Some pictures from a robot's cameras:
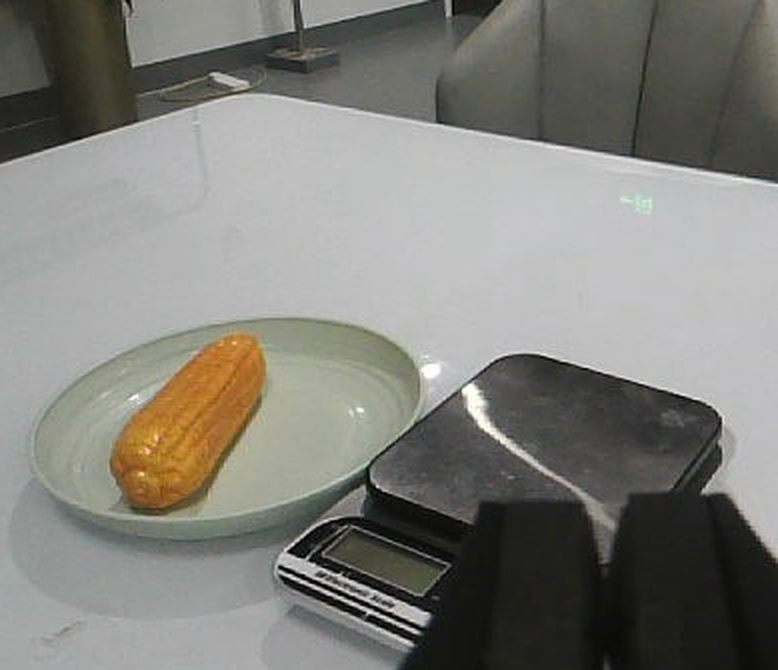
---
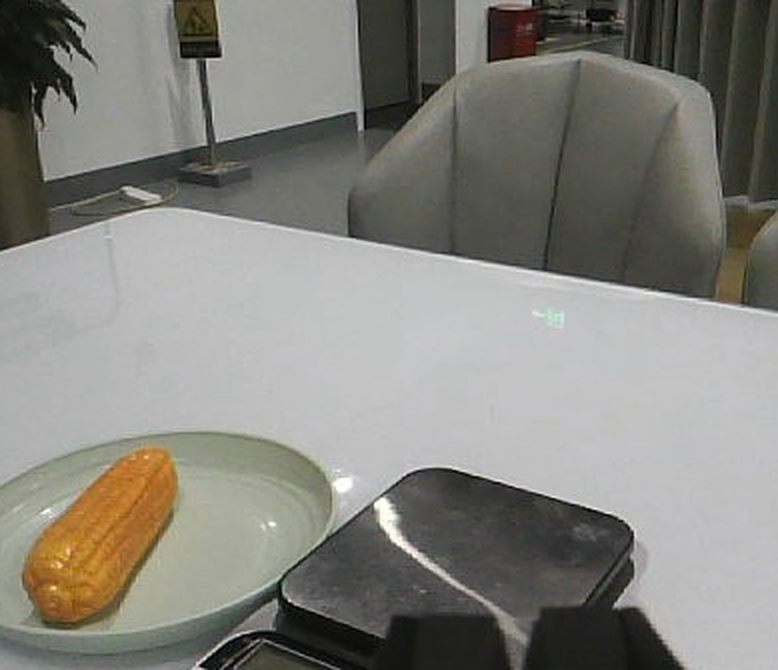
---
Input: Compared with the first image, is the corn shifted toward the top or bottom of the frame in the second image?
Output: bottom
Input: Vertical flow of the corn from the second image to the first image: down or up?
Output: up
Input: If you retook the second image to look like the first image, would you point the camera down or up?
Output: down
